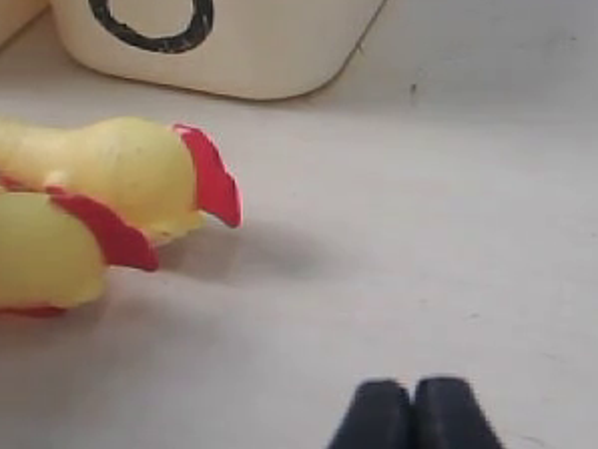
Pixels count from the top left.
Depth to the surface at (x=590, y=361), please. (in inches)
It's roughly 14.5 in from the lens.
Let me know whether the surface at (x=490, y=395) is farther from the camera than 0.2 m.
yes
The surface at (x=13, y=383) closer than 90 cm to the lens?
yes
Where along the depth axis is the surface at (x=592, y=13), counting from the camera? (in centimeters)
Somewhere near 60.9 cm.
